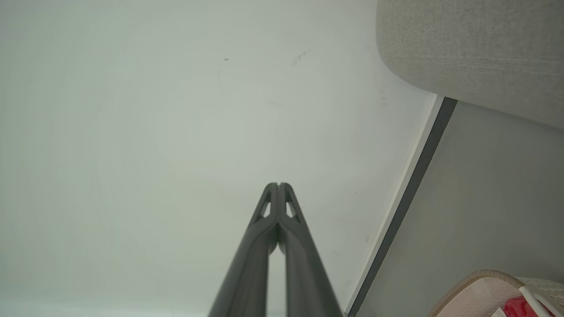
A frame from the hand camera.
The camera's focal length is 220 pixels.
Give the depth of point <150, 184> relative to the camera.
A. 0.627 meters
B. 1.315 meters
C. 2.756 meters
A.
Which has more distance from the camera: point <453, 77> or point <269, 156>?
A. point <453, 77>
B. point <269, 156>
B.
What depth does the camera see point <458, 268> at?
A. 0.353 meters
B. 0.516 meters
B.
Depth-wise, which is further back, point <413, 73> or point <445, 33>?
A. point <413, 73>
B. point <445, 33>
A.
Is point <354, 140> more than 1.5 meters from where the picture was taken?
A. Yes
B. No
B.
Could you work out the distance between point <269, 156> and point <413, 73>?
A. 0.240 meters
B. 0.389 meters
B.
